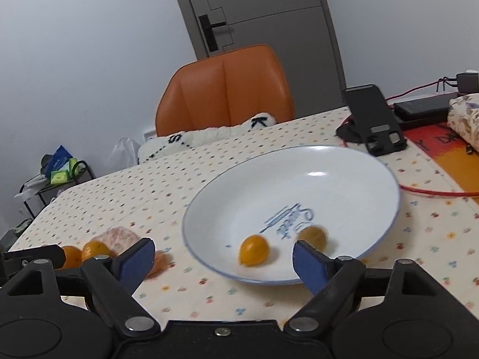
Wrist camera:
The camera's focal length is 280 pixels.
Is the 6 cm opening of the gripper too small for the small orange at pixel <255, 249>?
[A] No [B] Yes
[A]
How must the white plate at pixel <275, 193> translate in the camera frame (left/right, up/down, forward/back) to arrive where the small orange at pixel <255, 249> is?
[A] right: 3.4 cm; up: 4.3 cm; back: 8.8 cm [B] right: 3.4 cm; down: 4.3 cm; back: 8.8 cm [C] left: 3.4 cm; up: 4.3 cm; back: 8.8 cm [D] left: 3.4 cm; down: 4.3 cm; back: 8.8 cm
[D]
